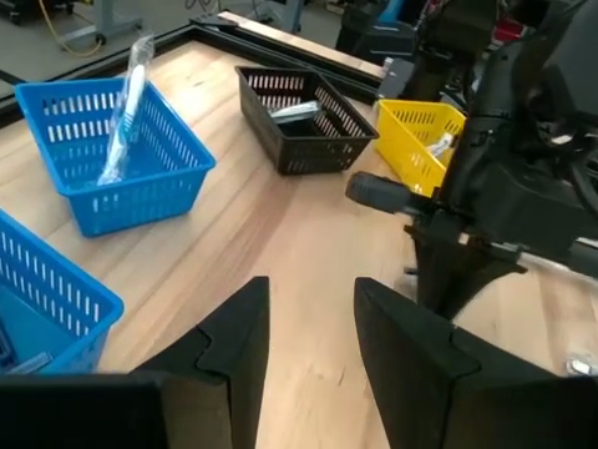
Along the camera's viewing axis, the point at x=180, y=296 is 11.1 inches out.
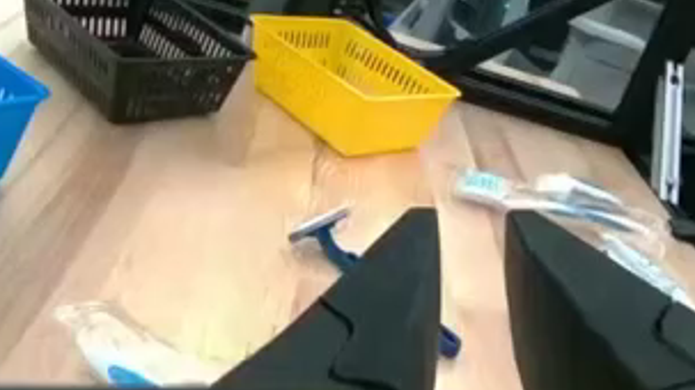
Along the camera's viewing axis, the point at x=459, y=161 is 24.5 inches out.
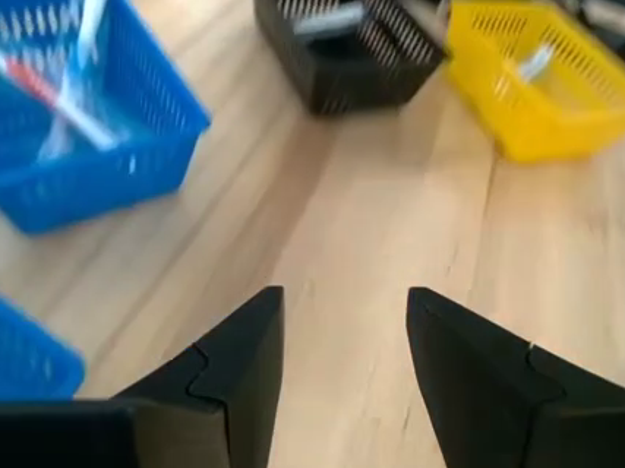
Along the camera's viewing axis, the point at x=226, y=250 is 10.5 inches out.
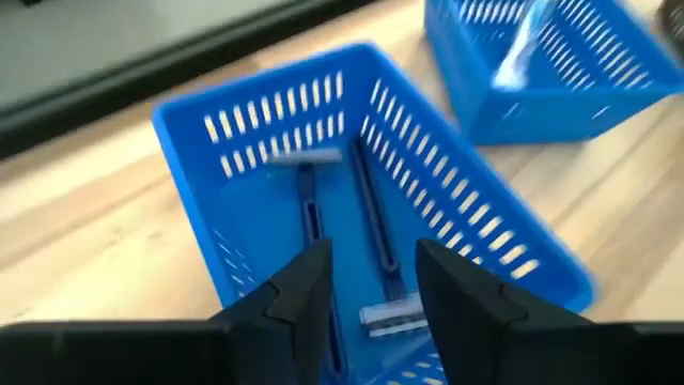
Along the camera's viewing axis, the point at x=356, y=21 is 11.2 inches out.
